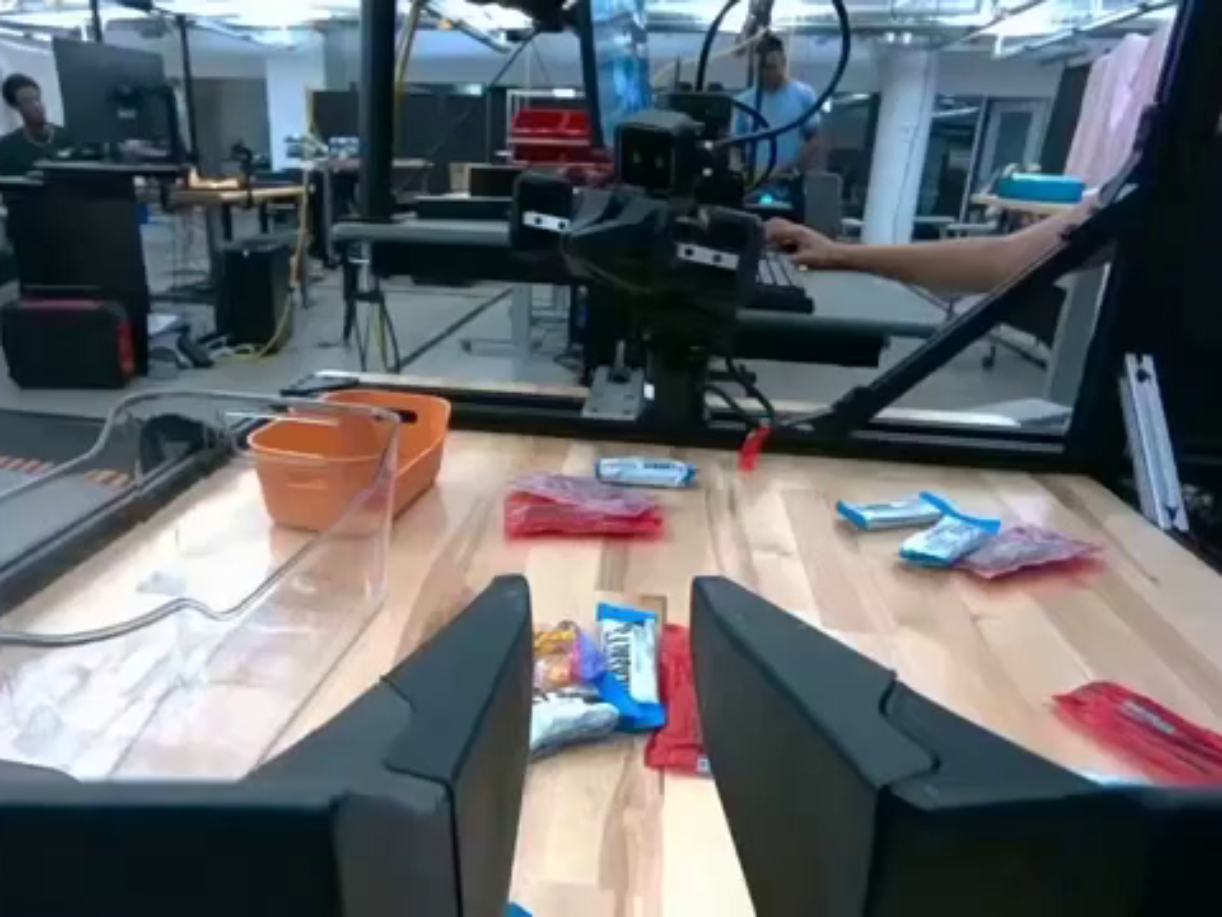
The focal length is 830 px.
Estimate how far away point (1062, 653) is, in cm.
44.4
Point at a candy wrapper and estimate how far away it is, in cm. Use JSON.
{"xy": [558, 505], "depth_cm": 60.1}
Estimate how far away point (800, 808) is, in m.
0.072
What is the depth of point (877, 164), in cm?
430.4
